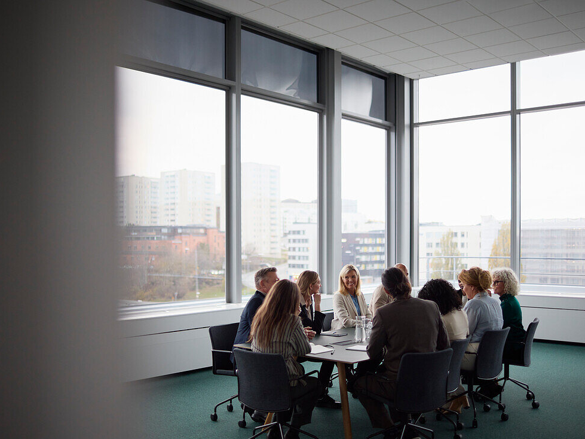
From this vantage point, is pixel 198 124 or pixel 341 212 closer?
pixel 198 124

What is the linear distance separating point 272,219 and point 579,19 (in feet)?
14.4

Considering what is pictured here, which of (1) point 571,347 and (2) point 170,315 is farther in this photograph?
(1) point 571,347

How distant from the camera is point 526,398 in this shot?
4779mm

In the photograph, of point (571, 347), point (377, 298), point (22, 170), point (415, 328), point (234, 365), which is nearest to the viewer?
point (22, 170)

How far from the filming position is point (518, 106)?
8.01m

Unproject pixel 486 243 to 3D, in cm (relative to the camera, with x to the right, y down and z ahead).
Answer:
(311, 38, 832)

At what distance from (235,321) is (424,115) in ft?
16.9

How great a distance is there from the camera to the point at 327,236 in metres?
7.63

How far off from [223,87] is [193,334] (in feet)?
9.63

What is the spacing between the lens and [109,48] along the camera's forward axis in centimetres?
50

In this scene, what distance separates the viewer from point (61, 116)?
48cm

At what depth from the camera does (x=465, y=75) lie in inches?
336

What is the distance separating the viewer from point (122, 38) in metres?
0.51

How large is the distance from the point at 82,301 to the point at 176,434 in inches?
150

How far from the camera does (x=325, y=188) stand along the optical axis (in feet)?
25.1

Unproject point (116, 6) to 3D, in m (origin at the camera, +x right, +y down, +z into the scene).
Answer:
(-0.17, -0.20, 0.50)

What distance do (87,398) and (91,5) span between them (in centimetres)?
36

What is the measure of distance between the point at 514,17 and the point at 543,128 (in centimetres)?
247

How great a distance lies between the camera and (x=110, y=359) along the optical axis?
1.59 ft

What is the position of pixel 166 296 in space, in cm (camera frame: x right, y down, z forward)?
(-136, 83, 569)

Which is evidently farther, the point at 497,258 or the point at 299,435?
the point at 497,258

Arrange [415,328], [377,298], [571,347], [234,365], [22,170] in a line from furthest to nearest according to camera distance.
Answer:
1. [571,347]
2. [377,298]
3. [234,365]
4. [415,328]
5. [22,170]
